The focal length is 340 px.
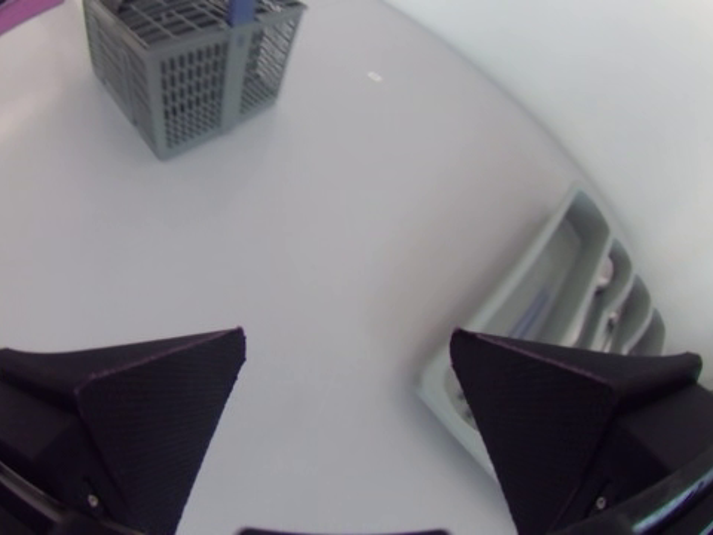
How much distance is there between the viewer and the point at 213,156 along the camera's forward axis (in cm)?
27.1

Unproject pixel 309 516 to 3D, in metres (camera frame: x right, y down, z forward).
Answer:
(-0.031, 0.173, 0.186)

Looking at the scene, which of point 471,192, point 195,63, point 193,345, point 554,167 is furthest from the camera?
point 554,167

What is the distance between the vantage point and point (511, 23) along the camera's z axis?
43.6cm

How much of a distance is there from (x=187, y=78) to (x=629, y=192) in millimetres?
698

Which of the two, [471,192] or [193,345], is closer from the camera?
[193,345]

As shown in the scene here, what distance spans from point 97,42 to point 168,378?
0.34m

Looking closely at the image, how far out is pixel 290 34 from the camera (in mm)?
236

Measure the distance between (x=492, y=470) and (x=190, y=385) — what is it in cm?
23.7

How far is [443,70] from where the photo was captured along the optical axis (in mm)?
471

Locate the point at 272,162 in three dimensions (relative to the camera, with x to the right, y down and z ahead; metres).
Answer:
(-0.076, -0.094, 0.289)

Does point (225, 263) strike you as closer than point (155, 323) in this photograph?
No

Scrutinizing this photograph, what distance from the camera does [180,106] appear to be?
0.689ft

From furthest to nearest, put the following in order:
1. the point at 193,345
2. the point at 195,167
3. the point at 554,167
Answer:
the point at 554,167, the point at 195,167, the point at 193,345

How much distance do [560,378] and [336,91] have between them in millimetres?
386

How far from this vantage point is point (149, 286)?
212 millimetres

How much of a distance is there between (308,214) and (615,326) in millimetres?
424

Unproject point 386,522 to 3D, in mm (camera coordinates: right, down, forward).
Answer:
(23, 191, 199)

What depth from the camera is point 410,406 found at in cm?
24.3

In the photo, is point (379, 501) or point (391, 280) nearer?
point (379, 501)

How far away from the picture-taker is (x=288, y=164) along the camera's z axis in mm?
293

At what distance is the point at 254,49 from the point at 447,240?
24.4 cm

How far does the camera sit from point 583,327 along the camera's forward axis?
1.106 feet
